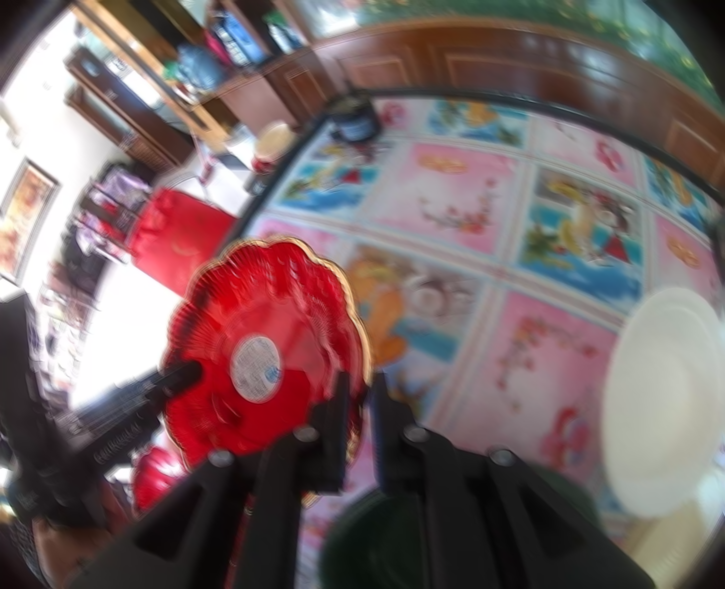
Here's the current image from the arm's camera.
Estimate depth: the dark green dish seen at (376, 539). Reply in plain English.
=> Roughly 15.1cm.
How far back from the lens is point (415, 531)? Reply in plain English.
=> Depth: 15.2cm.
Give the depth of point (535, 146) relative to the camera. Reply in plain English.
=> 22.2cm.
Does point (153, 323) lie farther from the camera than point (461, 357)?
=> yes
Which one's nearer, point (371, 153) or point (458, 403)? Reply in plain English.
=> Point (458, 403) is nearer.
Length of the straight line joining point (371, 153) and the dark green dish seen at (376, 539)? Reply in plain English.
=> Roughly 38.5cm.
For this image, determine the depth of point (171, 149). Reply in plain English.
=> The camera is 244.6cm from point (171, 149).
